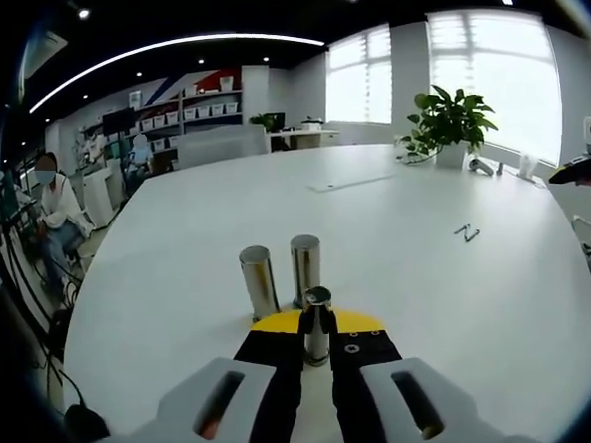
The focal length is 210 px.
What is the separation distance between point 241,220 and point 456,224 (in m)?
0.35

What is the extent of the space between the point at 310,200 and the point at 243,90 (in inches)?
210.46

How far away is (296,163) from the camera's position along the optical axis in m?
0.71

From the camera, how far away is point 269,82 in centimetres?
472.4

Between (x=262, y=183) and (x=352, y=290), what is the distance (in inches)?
14.99

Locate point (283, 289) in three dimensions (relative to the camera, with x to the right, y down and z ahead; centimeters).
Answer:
(-1.2, 6.2, 18.6)

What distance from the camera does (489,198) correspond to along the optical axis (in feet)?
1.23

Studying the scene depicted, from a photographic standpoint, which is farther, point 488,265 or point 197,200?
point 197,200

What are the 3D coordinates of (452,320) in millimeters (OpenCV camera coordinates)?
(129, 85, 126)

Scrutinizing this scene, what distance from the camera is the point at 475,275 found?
0.17 m

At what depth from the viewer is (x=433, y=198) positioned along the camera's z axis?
1.229 feet

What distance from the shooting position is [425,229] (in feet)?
0.87

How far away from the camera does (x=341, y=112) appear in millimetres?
3641

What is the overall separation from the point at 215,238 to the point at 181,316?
134 millimetres

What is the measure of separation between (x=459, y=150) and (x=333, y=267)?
0.85m

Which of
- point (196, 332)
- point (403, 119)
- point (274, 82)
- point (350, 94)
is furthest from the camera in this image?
point (274, 82)

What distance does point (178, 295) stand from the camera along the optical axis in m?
0.18

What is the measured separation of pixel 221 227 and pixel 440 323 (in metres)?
0.29

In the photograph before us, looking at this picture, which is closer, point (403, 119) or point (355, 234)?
point (355, 234)

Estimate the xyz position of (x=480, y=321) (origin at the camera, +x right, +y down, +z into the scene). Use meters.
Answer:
(0.158, 0.089, 0.114)

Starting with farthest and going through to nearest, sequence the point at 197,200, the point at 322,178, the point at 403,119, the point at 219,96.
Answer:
1. the point at 219,96
2. the point at 403,119
3. the point at 322,178
4. the point at 197,200

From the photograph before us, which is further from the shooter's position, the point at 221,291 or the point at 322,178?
the point at 322,178

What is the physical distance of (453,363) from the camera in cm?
9.2
